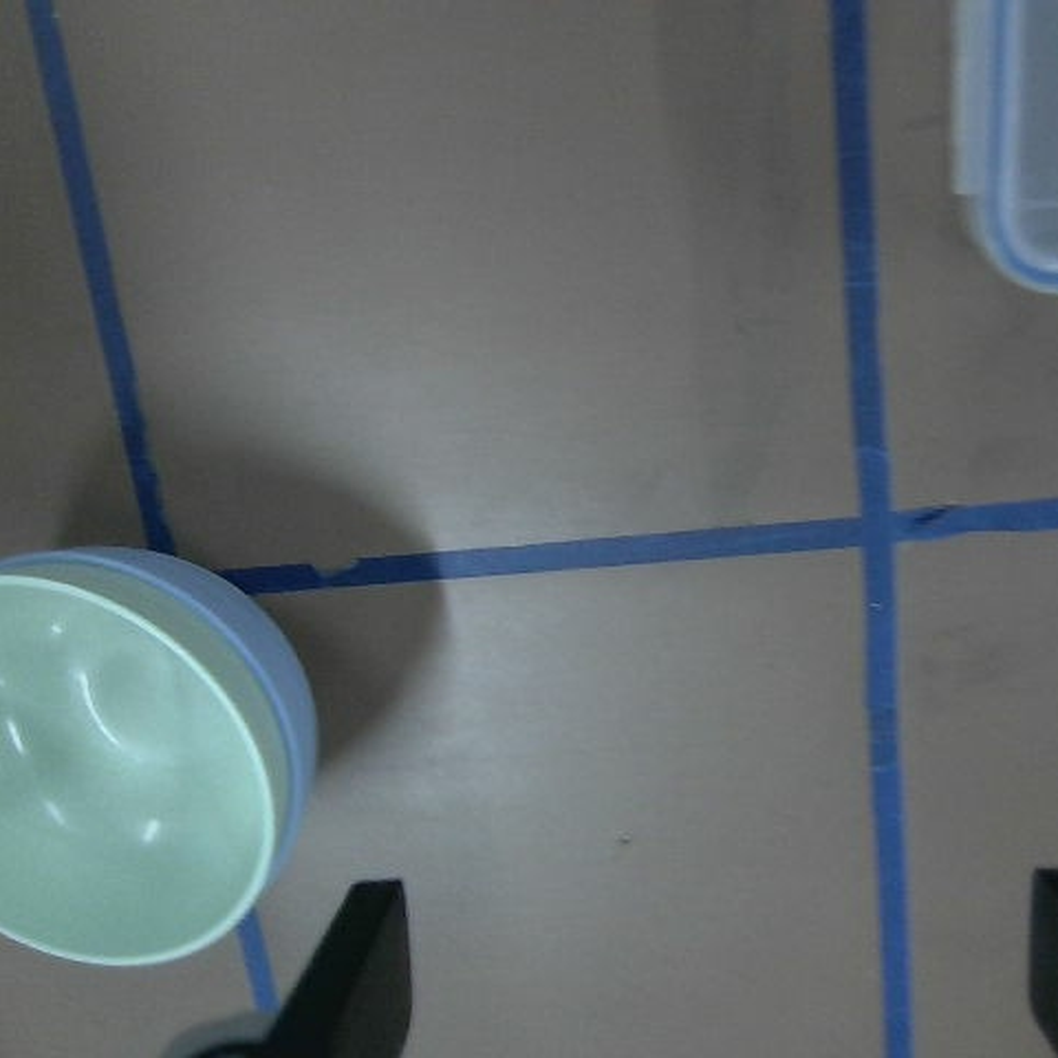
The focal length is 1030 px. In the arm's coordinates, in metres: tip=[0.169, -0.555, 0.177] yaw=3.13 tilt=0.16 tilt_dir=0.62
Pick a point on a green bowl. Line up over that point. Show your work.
Green bowl: pixel (91, 759)
Going straight down, the gripper lands at: (746, 591)
Offset right in the image ~ -0.231 m
Offset up in the image ~ -0.061 m
Image right, in the arm's axes = (cos(yaw), sin(yaw)) = (cos(3.13), sin(3.13)) = (-1.000, 0.012)
Image up, in the arm's axes = (-sin(yaw), cos(yaw)) = (-0.012, -1.000)
Move = offset right * image right + offset up * image up = -0.231 * (-1.000, 0.012) + (-0.061) * (-0.012, -1.000) = (0.232, 0.058) m
Target = tip + move = (0.169, -0.555) + (0.232, 0.058) = (0.401, -0.497) m
Distance to move = sqrt(0.232**2 + 0.058**2) = 0.239 m
Lined up to begin with (within 0.02 m)? 0.239 >= 0.02, so no
